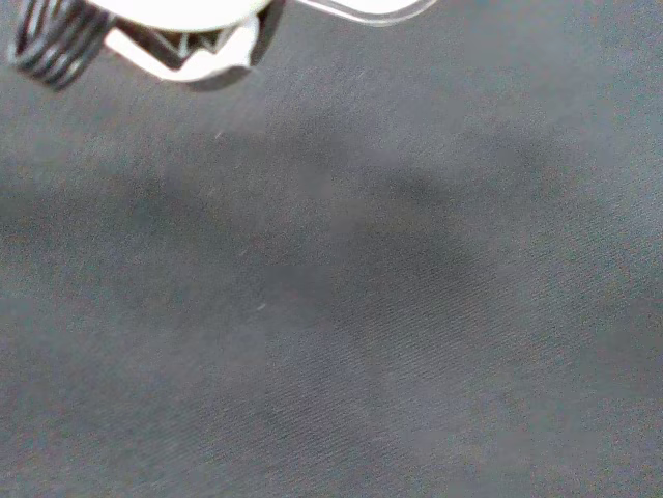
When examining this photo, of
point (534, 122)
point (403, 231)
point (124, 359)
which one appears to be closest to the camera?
point (124, 359)

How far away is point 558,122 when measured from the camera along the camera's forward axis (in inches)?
7.25

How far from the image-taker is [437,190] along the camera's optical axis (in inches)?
6.69

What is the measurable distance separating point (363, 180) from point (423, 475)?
77 mm

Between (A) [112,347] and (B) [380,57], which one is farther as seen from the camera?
(B) [380,57]

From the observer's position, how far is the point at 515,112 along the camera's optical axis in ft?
0.609

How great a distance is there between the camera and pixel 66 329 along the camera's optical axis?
14.6cm

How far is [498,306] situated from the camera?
15.4cm

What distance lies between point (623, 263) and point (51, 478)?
141mm

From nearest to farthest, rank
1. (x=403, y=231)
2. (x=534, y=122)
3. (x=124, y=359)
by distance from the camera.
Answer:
(x=124, y=359)
(x=403, y=231)
(x=534, y=122)

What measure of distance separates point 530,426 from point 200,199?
0.318 ft

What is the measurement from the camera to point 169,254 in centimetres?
15.7

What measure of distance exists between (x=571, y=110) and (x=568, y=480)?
0.106 meters

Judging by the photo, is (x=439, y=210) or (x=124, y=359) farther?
(x=439, y=210)

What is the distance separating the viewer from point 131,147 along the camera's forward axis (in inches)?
6.81

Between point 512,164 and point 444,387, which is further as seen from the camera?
point 512,164

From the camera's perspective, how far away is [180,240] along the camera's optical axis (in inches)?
6.25

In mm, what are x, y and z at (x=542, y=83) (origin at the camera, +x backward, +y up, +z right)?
(-192, 50, 63)

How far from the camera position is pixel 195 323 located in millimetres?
148

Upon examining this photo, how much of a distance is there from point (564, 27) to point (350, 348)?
13.1cm

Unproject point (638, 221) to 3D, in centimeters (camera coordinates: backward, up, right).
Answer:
(-16.8, 0.7, 8.0)

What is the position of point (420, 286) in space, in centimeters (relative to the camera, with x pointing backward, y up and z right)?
(-15.5, -0.9, 2.1)

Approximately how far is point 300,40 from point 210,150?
50 millimetres
